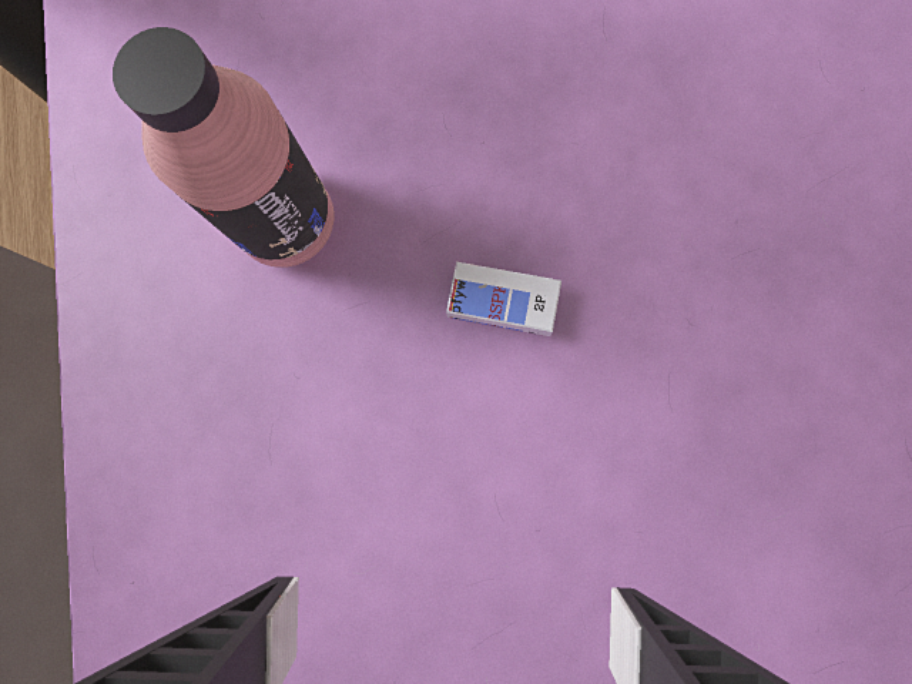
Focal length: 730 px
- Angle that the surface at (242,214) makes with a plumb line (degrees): 0
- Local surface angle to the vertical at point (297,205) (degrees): 0
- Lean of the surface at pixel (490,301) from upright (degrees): 90
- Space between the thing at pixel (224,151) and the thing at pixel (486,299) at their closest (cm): 6.8
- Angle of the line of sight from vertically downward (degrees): 9
